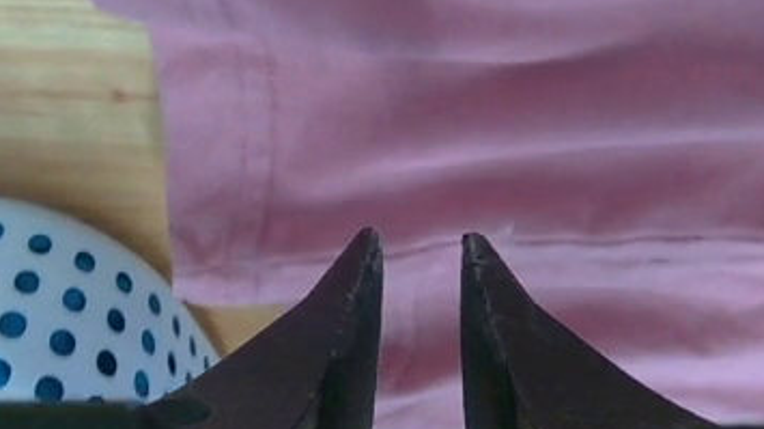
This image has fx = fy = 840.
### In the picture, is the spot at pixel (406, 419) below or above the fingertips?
In the picture, the spot at pixel (406, 419) is below the fingertips.

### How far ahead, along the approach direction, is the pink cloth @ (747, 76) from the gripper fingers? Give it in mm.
30 millimeters or so.

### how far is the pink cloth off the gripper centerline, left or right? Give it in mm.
For the pink cloth: 62 millimeters to the right.

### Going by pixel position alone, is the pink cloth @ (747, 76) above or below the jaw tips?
In the camera image, the pink cloth @ (747, 76) is above the jaw tips.

